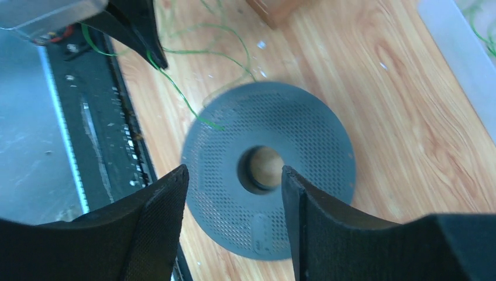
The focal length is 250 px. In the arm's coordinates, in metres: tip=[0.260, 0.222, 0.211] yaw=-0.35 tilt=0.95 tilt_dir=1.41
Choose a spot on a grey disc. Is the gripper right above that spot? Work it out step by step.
Grey disc: pixel (271, 115)
Spot straight below the gripper: (277, 162)
Error right in the picture ≈ 0.001 m
Error up in the picture ≈ 0.053 m
Picture right, in the arm's axes = (cos(yaw), sin(yaw)) = (cos(-0.35), sin(-0.35)) = (0.939, -0.343)
Picture up, in the arm's axes = (-sin(yaw), cos(yaw)) = (0.343, 0.939)
Move = error right × picture right + error up × picture up = 0.001 × (0.939, -0.343) + 0.053 × (0.343, 0.939) = (0.019, 0.049) m
New position = tip + move = (0.260, 0.222) + (0.019, 0.049) = (0.279, 0.271) m
Distance to move = √(0.019² + 0.049²) = 0.053 m
Lined up (within 0.02 m)? 0.053 ≥ 0.02, so no
